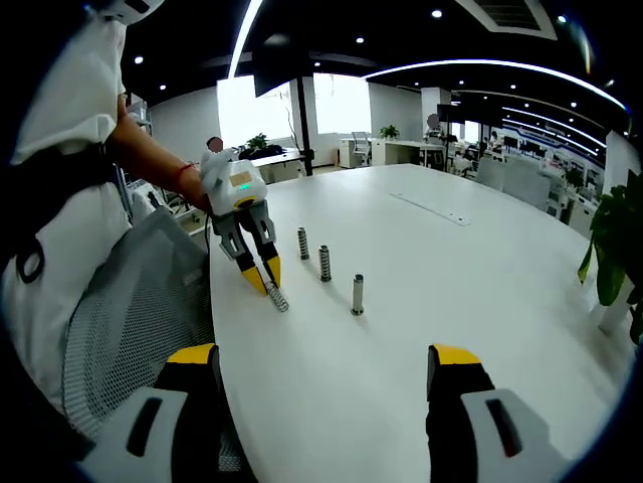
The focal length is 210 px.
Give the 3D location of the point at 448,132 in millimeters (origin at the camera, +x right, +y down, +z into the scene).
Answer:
(2216, -2106, 2911)

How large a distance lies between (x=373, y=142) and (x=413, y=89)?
10.950 feet

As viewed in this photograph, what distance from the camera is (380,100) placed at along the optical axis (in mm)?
4694

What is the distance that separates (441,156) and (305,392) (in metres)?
4.493

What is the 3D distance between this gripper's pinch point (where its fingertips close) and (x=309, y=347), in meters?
0.116

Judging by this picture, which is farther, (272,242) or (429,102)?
(429,102)

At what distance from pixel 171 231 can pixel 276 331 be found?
29.8 cm

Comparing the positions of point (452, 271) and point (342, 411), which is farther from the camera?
point (452, 271)

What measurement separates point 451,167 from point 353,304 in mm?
4418

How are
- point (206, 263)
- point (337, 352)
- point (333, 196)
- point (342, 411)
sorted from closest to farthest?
point (342, 411) < point (337, 352) < point (206, 263) < point (333, 196)

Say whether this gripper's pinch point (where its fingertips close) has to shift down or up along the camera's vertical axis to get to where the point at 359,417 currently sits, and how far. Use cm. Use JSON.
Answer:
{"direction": "down", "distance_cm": 9.4}

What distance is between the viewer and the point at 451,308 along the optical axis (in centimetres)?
25.2

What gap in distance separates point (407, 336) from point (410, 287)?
9.1 cm

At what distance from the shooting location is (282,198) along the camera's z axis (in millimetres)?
710

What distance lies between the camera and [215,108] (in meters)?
3.319

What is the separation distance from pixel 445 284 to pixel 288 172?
3011mm

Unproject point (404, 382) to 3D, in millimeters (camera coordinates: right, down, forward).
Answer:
(81, 136, 176)

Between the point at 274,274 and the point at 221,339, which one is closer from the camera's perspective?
the point at 221,339

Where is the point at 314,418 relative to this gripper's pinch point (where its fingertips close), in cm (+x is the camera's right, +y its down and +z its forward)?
(-1.4, 9.6, 2.8)

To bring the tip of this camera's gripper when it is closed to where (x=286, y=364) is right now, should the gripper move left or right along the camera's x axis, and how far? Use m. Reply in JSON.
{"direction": "left", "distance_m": 0.046}

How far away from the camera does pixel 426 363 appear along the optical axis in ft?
0.625

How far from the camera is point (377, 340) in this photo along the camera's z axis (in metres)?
0.228

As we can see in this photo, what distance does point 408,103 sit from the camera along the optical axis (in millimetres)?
4990

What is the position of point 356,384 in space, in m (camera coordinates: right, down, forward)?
(0.031, 0.137, 0.182)

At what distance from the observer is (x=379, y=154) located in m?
3.752

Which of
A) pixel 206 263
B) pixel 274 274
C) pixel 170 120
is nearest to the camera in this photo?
pixel 274 274

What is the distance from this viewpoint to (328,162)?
5.071m
